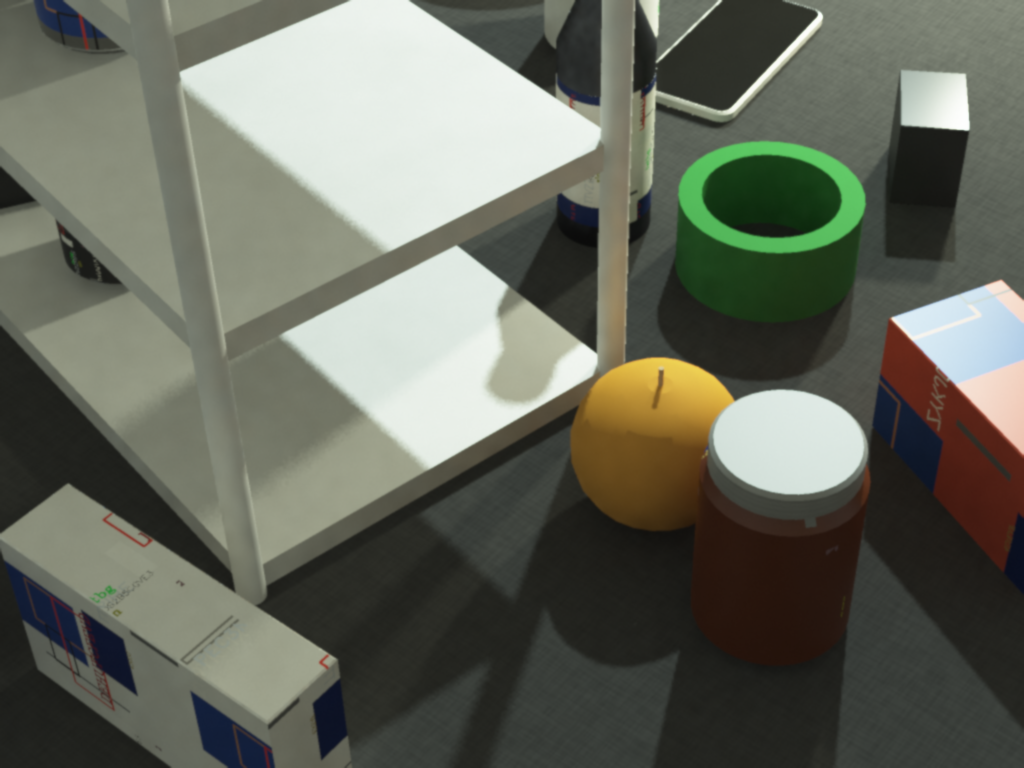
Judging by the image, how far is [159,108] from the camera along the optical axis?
664 millimetres

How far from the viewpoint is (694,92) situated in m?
1.143

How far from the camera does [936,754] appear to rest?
2.565 ft

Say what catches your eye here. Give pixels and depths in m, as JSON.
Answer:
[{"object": "phone", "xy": [731, 55], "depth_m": 1.173}, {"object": "block", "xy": [928, 138], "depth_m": 1.034}]

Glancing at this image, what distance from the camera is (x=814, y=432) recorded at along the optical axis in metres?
0.771

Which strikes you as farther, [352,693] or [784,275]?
[784,275]

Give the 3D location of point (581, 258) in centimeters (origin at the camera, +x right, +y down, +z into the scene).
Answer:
(3.9, -7.1, 103.6)

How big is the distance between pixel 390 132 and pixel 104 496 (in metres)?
0.231

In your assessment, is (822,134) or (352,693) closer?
(352,693)

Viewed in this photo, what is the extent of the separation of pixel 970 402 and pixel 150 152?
15.58 inches

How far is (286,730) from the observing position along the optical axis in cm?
70.5

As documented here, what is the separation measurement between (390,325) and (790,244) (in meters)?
0.216

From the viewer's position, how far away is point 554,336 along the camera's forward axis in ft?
3.163

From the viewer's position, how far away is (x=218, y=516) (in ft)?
2.863

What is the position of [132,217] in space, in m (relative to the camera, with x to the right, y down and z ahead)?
(-0.169, -0.074, 0.814)

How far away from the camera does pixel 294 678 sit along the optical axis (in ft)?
2.316

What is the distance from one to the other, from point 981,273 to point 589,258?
21.9 centimetres

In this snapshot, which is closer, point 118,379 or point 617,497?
point 617,497
